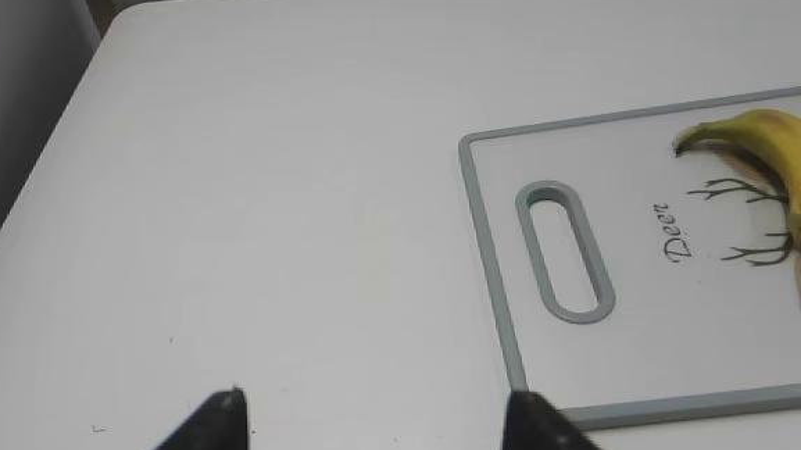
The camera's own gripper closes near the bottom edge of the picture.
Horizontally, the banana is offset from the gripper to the right.
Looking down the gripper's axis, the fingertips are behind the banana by 32.1 centimetres.
